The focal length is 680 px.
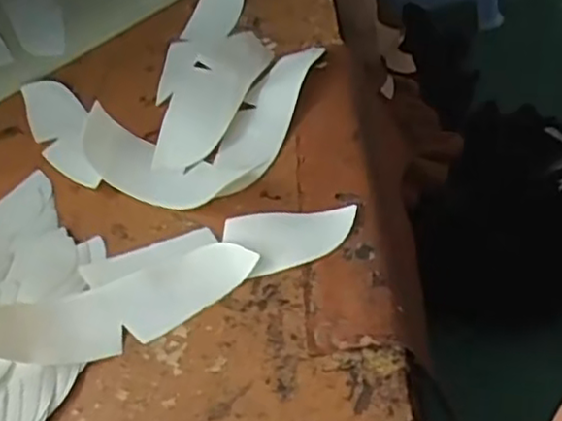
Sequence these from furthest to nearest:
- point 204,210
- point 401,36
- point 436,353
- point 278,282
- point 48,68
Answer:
point 401,36, point 436,353, point 48,68, point 204,210, point 278,282

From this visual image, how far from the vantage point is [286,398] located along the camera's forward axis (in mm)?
415

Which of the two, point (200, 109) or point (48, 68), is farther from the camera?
point (48, 68)

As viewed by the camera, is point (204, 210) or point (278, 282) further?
point (204, 210)

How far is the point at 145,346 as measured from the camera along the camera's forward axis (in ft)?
1.51

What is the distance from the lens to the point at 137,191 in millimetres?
559

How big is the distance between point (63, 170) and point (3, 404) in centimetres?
23.3

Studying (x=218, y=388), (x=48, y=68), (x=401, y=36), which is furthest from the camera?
(x=401, y=36)

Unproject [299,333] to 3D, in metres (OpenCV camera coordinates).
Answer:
(0.012, 0.080, 0.445)

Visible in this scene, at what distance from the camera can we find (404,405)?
15.69 inches

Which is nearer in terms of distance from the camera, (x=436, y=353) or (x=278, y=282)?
(x=278, y=282)

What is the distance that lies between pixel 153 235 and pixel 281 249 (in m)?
0.11

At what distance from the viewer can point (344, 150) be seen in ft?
1.81

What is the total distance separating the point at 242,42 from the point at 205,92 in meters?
0.10

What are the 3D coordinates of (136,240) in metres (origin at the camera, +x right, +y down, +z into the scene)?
(-0.112, 0.023, 0.526)

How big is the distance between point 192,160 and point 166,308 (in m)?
0.15

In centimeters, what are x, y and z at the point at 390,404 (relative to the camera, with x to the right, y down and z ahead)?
(6.5, 11.4, 40.1)

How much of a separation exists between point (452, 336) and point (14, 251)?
2.662ft

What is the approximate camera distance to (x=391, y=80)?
1309 mm

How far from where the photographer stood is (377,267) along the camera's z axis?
46.2cm

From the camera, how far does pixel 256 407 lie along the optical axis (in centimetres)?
41.6

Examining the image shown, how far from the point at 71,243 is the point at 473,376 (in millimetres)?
772

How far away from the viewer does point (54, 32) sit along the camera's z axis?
2.430 feet
